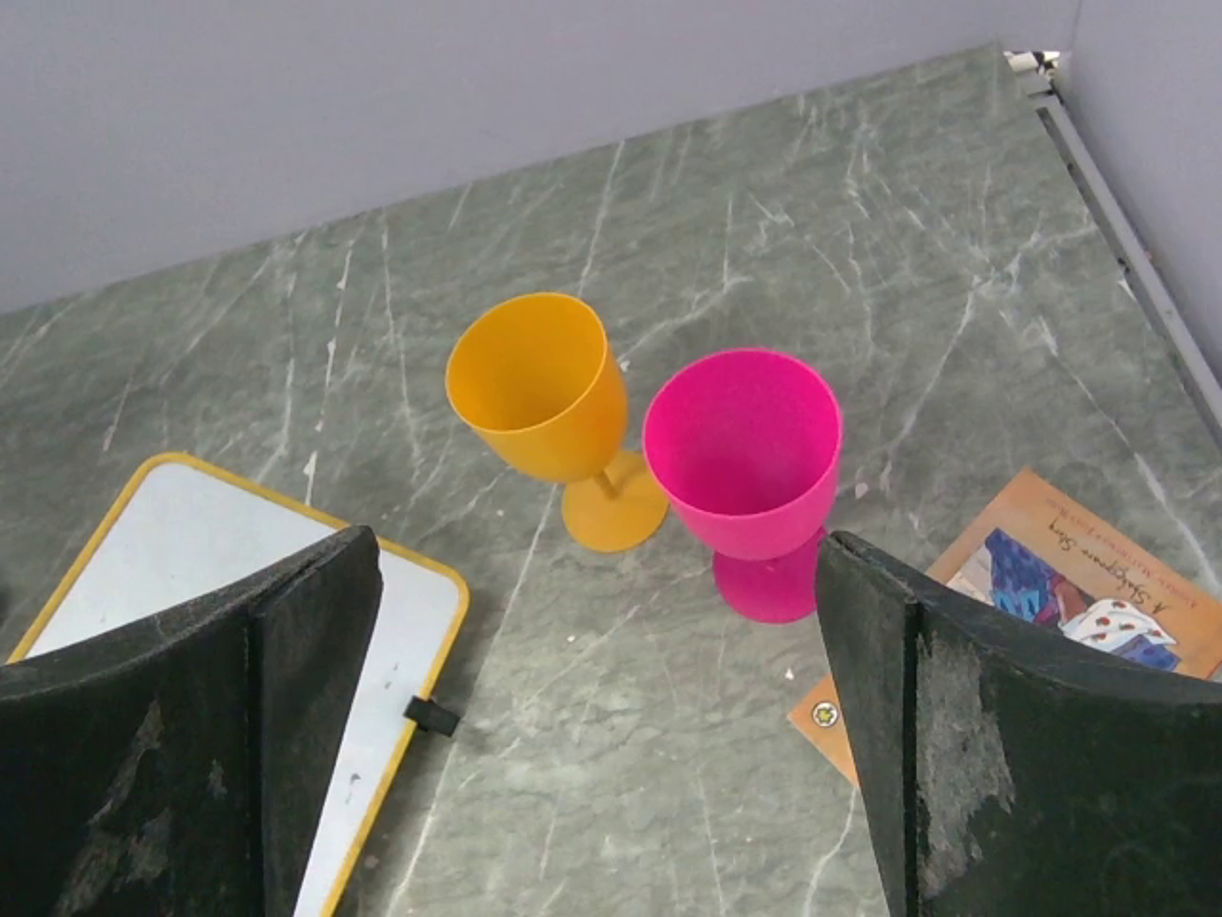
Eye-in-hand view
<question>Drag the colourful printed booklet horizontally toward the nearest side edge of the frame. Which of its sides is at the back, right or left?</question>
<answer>Left</answer>
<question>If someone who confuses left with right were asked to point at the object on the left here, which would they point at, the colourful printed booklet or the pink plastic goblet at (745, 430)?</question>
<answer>The colourful printed booklet</answer>
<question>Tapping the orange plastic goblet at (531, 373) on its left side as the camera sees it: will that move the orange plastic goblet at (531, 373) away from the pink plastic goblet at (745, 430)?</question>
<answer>No</answer>
